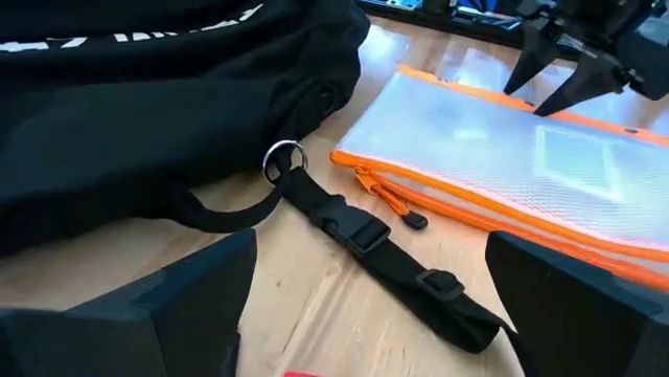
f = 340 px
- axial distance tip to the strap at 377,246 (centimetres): 10.1
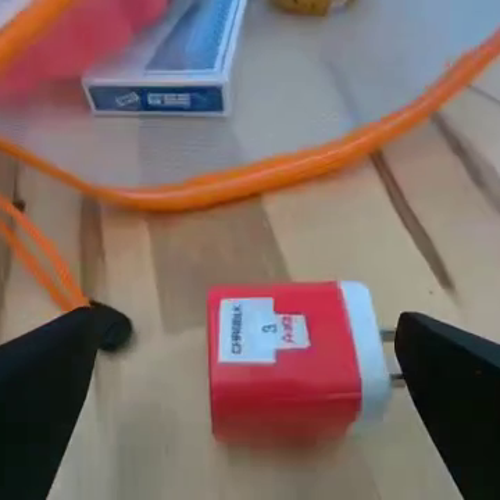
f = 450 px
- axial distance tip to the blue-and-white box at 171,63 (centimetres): 12.9
